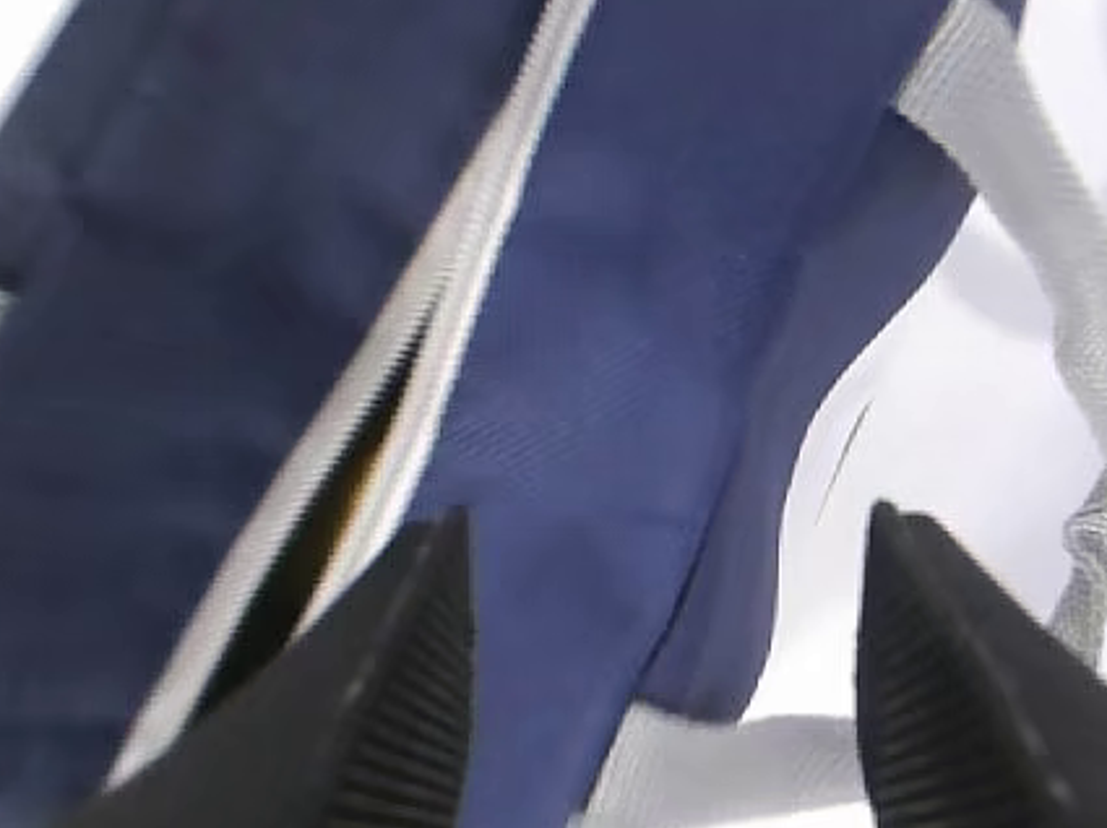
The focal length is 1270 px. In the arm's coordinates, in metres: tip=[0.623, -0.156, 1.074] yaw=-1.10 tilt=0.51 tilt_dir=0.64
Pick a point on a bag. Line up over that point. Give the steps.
Bag: pixel (662, 22)
Where the gripper would land: (693, 545)
Error right in the picture ≈ -0.003 m
Error up in the picture ≈ 0.075 m
Picture right, in the arm's axes = (cos(yaw), sin(yaw)) = (cos(-1.10), sin(-1.10)) = (0.454, -0.891)
Picture up, in the arm's axes = (-sin(yaw), cos(yaw)) = (0.891, 0.454)
Move = error right · picture right + error up · picture up = -0.003 · (0.454, -0.891) + 0.075 · (0.891, 0.454) = (0.065, 0.037) m
Target = tip + move = (0.623, -0.156) + (0.065, 0.037) = (0.688, -0.119) m
Distance to move = √(0.065² + 0.037²) = 0.075 m
Lined up already (within 0.02 m)? 0.075 ≥ 0.02, so no
